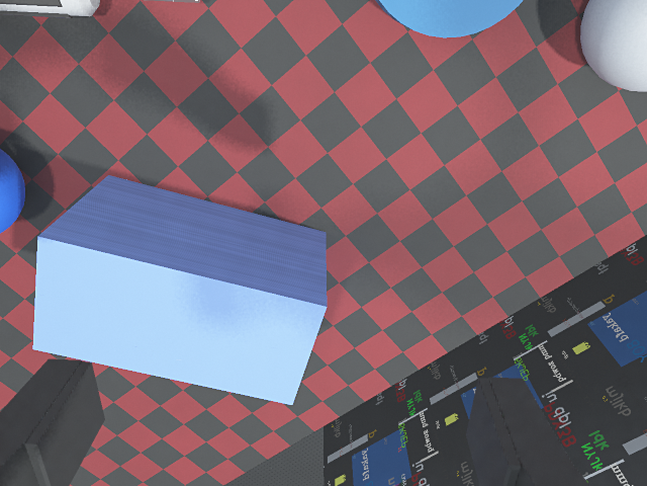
The block @ <181, 290> — depth (centimetres)? Answer: Approximately 19.1 cm.
What's the range from the camera to pixel <327, 194> (centimetres)? Answer: 24.5 cm from the camera.
Of pixel <233, 405> and pixel <446, 409>, which lies nearer to the camera? Answer: That's pixel <233, 405>.
Is the distance from the camera to pixel <60, 208> greater than the distance to pixel <273, 33>? True or false? Answer: True.
